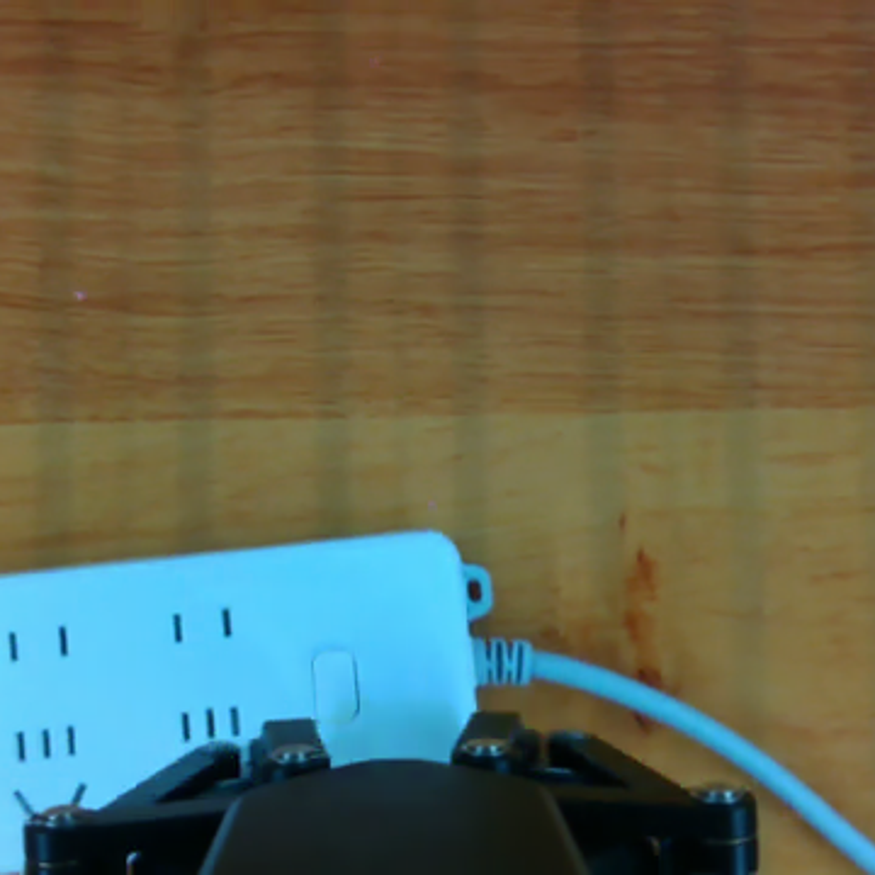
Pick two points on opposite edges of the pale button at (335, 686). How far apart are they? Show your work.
True span ≈ 2.0 cm
Edge pixels: (335, 650), (335, 725)
Span in the image = 725 − 650 = 75 px
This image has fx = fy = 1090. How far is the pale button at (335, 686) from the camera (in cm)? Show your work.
Depth = focal length × true span ÷ span in the image = 1090 × 2.0 ÷ 75 = 29.1 cm
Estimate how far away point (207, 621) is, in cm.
28.7
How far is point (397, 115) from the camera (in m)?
0.326
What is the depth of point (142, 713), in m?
0.285
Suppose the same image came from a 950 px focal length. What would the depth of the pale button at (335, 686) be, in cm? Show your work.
Depth = focal length × true span ÷ span in the image = 950 × 2.0 ÷ 75 = 25.3 cm
